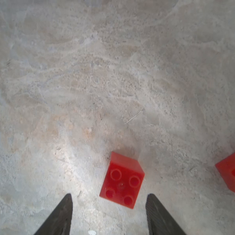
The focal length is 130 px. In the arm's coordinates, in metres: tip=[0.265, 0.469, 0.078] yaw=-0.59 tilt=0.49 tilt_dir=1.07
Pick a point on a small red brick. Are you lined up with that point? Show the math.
Small red brick: at (121, 179)
Going straight down, the gripper lands at: (111, 185)
Offset right in the image ≈ 0.008 m
Offset up in the image ≈ 0.006 m
Image right, in the arm's axes = (cos(yaw), sin(yaw)) = (cos(-0.59), sin(-0.59)) = (0.831, -0.556)
Image up, in the arm's axes = (-sin(yaw), cos(yaw)) = (0.556, 0.831)
Move = offset right * image right + offset up * image up = 0.008 * (0.831, -0.556) + 0.006 * (0.556, 0.831) = (0.010, 0.001) m
New position = tip + move = (0.265, 0.469) + (0.010, 0.001) = (0.275, 0.470) m
Distance to move = sqrt(0.010^2 + 0.001^2) = 0.010 m
Lined up (within 0.02 m)? 0.010 < 0.02, so yes
